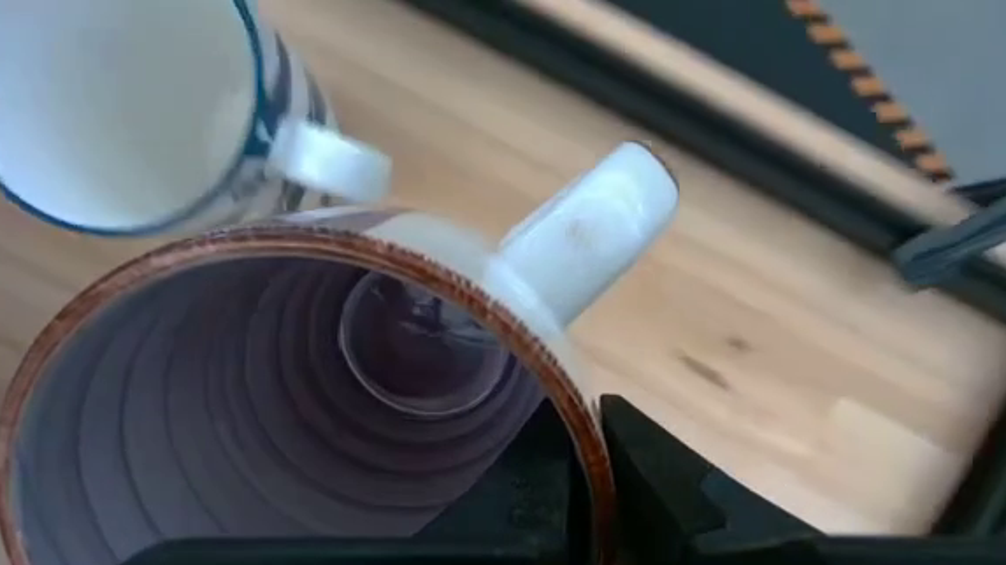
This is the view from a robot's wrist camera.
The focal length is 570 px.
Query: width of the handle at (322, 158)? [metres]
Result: 0.018
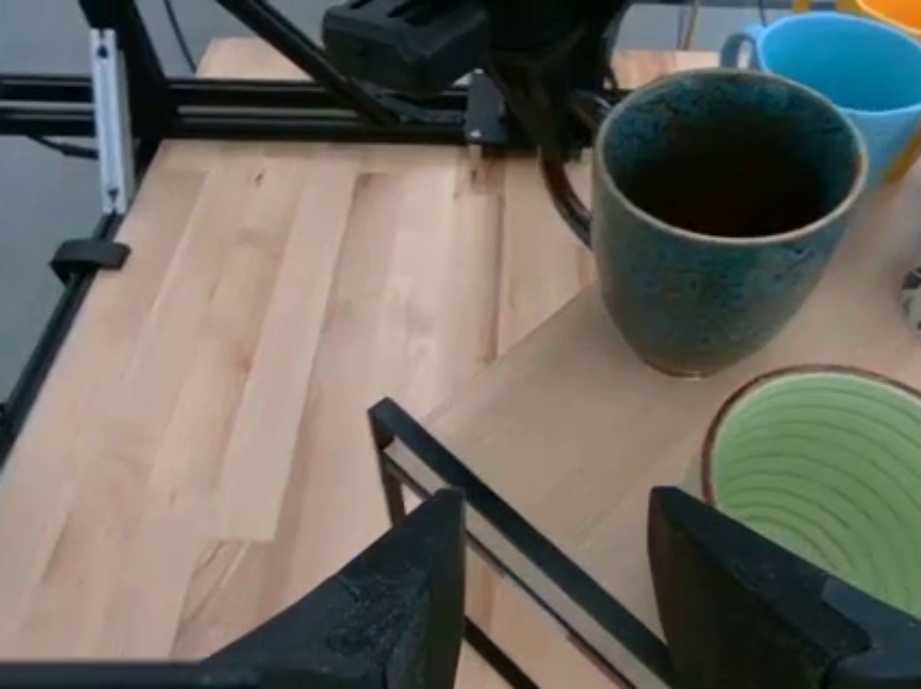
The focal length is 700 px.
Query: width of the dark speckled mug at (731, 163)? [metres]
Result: 0.091
